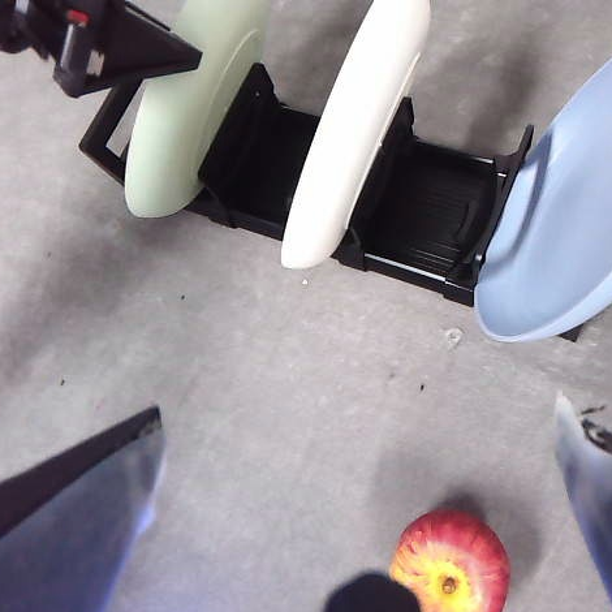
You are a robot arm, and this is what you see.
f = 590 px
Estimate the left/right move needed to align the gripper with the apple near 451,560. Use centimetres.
1.1cm right
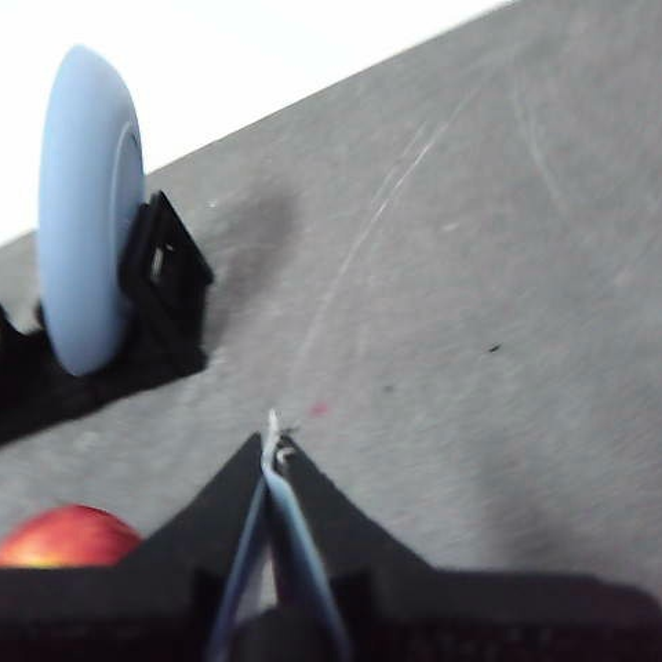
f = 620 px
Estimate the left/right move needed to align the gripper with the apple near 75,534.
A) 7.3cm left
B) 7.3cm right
A
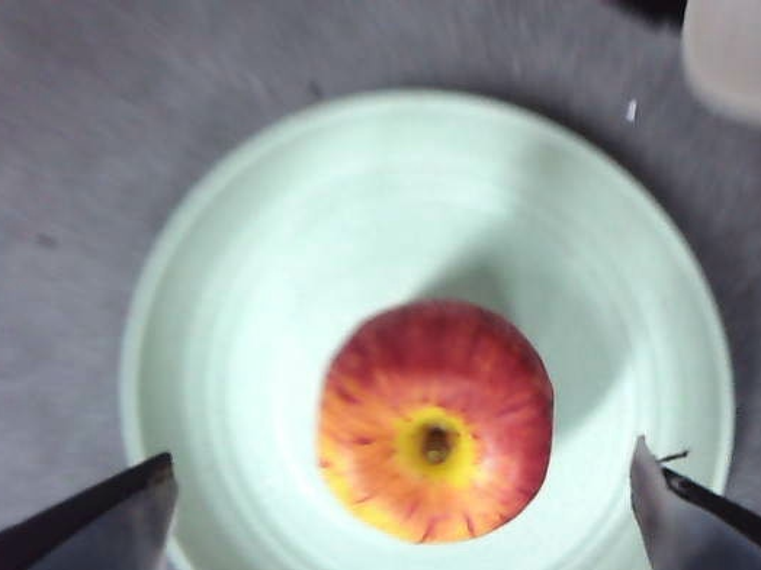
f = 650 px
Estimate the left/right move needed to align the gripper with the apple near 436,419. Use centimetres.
0.7cm right
